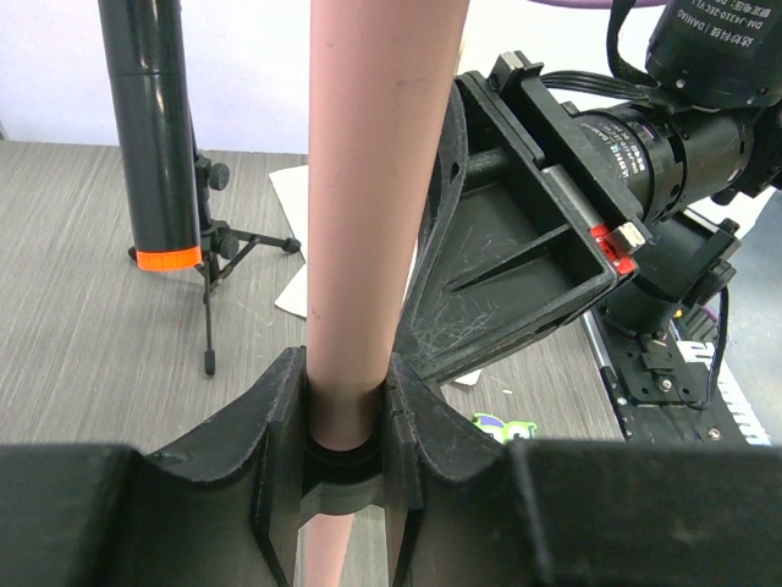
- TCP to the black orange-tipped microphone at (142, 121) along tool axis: 5.5 in
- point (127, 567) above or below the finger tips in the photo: below
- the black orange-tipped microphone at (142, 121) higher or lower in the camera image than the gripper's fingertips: higher
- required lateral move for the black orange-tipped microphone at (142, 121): left
